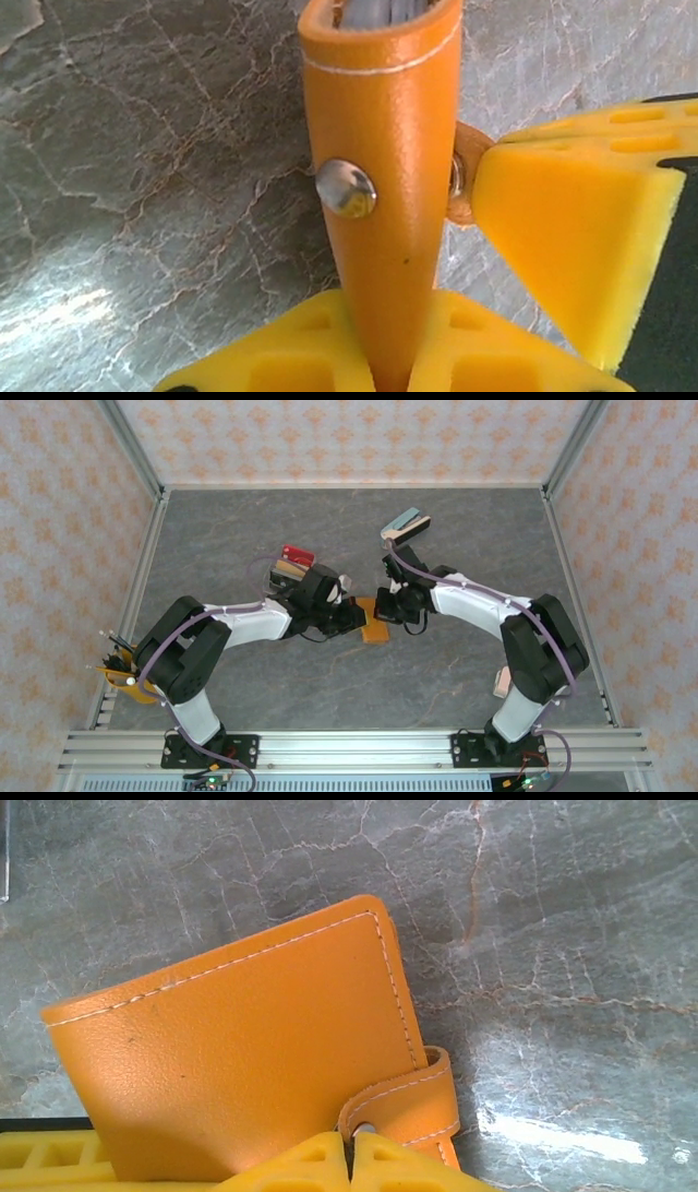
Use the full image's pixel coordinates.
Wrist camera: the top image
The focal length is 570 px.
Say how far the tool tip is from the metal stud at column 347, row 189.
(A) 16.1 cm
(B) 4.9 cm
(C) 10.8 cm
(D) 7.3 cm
(B)
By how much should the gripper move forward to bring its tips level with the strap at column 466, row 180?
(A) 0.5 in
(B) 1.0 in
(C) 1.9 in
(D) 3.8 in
(B)
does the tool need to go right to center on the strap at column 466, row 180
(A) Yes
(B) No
(A)
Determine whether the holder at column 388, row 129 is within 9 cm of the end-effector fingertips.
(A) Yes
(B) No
(A)
